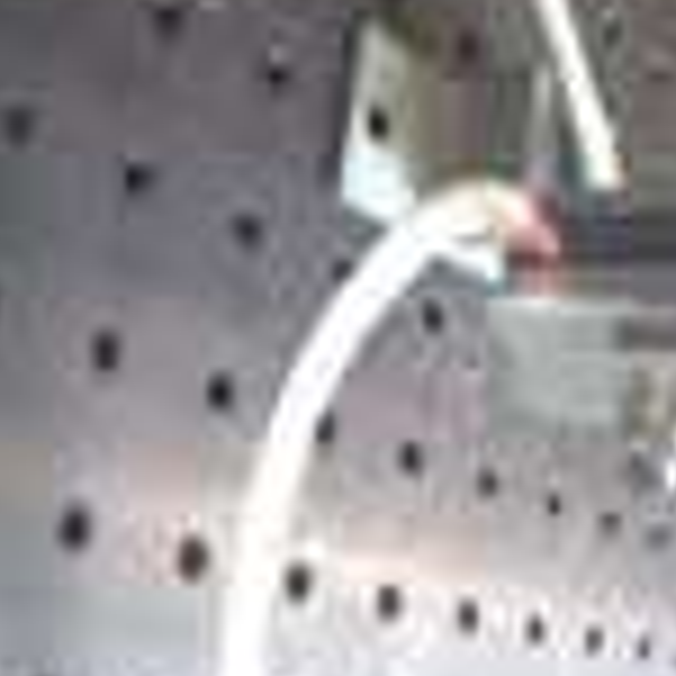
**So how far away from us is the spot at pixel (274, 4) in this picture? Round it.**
19 cm

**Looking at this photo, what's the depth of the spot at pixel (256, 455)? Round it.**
18 cm

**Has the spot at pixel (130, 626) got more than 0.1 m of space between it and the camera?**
Yep

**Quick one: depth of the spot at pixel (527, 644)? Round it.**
23 cm

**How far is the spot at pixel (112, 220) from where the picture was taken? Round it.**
17 cm

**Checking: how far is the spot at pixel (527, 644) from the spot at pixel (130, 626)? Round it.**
11 cm

